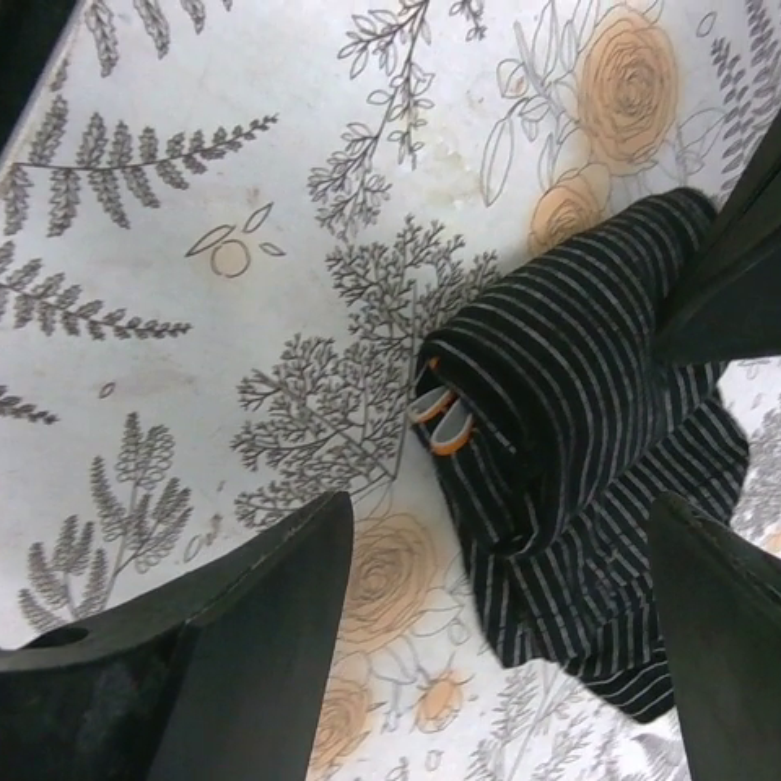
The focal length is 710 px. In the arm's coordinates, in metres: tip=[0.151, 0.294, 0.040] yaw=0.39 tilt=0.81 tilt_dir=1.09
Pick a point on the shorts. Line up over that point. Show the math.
Shorts: at (567, 438)
Going straight down, the gripper lands at: (415, 438)
Error right in the picture: about 0.024 m
Error up in the picture: about 0.003 m
Picture right, in the arm's axes = (cos(yaw), sin(yaw)) = (cos(0.39), sin(0.39)) = (0.925, 0.380)
Picture up, in the arm's axes = (-sin(yaw), cos(yaw)) = (-0.380, 0.925)
Move = error right * picture right + error up * picture up = 0.024 * (0.925, 0.380) + 0.003 * (-0.380, 0.925) = (0.021, 0.012) m
Goal = tip + move = (0.151, 0.294) + (0.021, 0.012) = (0.172, 0.306) m
Length of the move = sqrt(0.021^2 + 0.012^2) = 0.024 m
Lined up before the move (within 0.02 m)? 0.024 >= 0.02, so no
